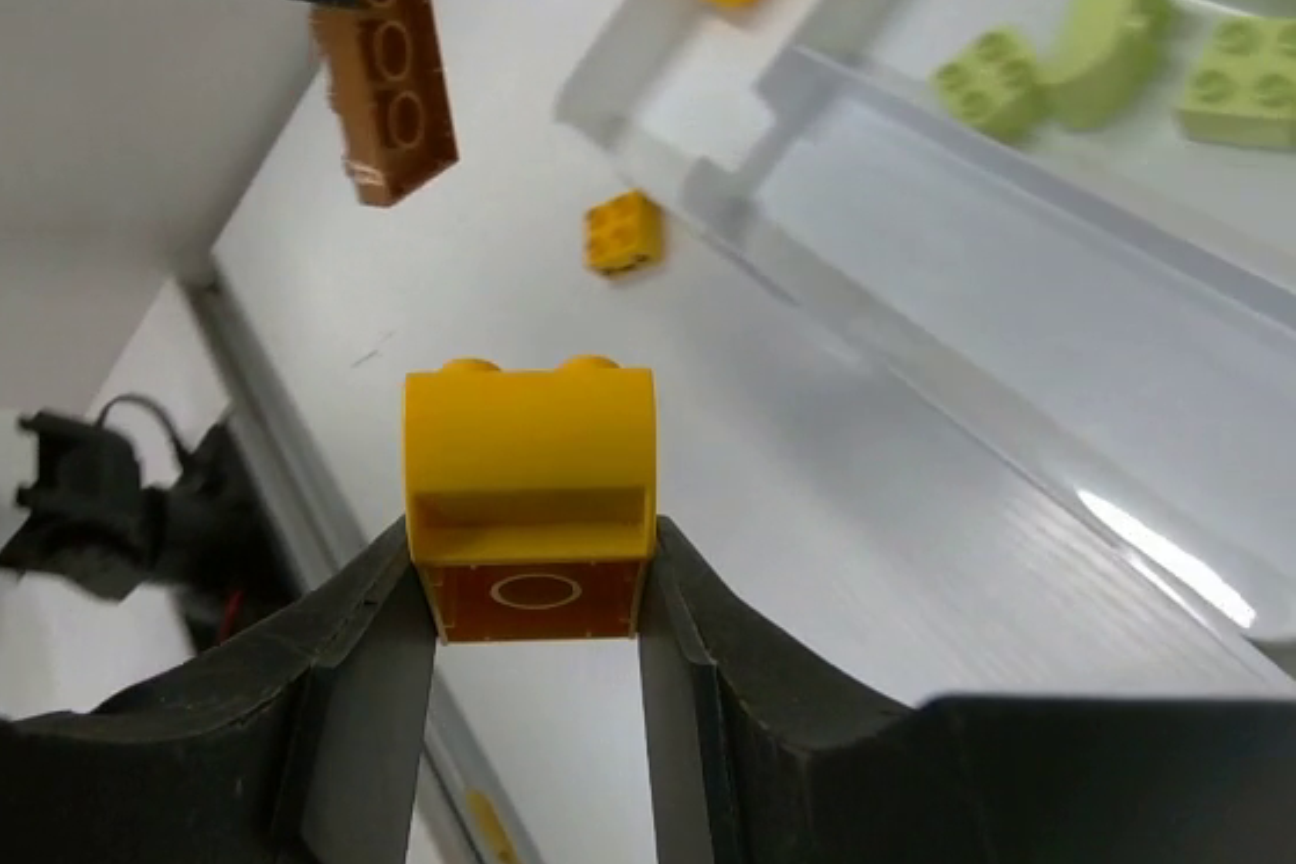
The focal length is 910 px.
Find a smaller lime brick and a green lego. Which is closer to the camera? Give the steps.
Smaller lime brick: pixel (988, 89), depth ~ 32.1 cm
Green lego: pixel (1236, 100), depth ~ 26.8 cm
Depths: 26.8 < 32.1
Closer to the camera: green lego
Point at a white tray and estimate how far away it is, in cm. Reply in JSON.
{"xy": [1081, 295], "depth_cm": 30.0}
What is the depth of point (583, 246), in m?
0.463
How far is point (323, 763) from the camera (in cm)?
7.9
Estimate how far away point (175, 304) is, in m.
0.751
